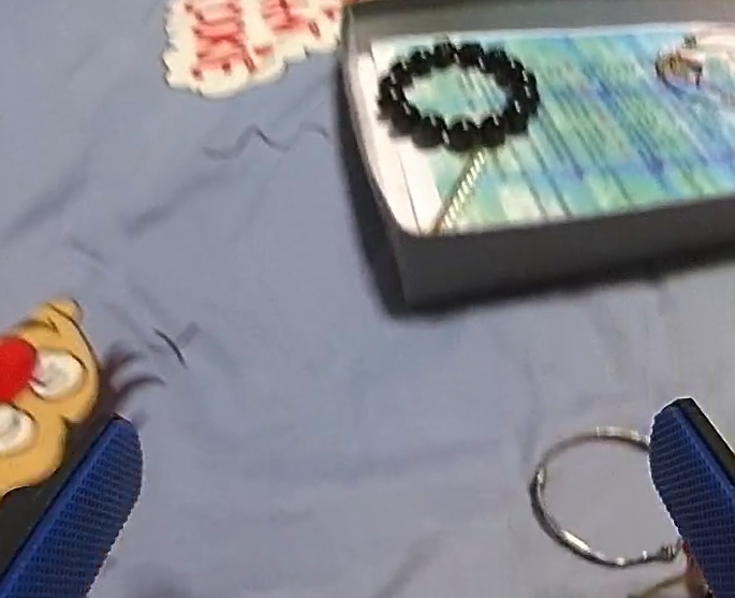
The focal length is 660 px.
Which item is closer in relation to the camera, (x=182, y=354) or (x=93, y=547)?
(x=93, y=547)

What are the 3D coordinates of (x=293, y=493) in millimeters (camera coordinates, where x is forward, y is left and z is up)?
(181, 21, -55)

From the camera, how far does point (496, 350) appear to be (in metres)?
0.220

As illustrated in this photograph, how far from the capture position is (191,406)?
7.96 inches

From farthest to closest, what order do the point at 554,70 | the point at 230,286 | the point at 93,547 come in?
the point at 554,70
the point at 230,286
the point at 93,547

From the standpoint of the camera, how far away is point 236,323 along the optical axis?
0.231 m

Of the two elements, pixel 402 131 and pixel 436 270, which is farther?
pixel 402 131

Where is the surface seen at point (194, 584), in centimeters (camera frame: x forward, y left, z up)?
(16.0, 4.6, -7.6)

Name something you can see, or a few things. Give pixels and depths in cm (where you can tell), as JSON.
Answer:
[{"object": "thin gold chain", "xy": [461, 189]}, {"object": "black bead bracelet", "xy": [457, 93]}, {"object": "blue cartoon-print bedspread", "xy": [291, 362], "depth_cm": 22.0}, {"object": "plain silver bangle", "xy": [586, 496]}, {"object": "pink cord bracelet", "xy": [720, 61]}, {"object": "shallow grey tray", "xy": [677, 238], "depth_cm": 22.9}]

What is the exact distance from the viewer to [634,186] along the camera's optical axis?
0.271m

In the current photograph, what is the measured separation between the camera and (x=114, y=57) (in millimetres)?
356

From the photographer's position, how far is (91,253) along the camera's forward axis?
0.254m

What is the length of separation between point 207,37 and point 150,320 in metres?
0.214

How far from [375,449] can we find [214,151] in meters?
0.167

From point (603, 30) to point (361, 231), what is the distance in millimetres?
221

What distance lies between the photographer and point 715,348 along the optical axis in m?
0.211

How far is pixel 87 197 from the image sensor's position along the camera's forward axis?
0.907ft

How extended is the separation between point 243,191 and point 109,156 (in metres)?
0.075
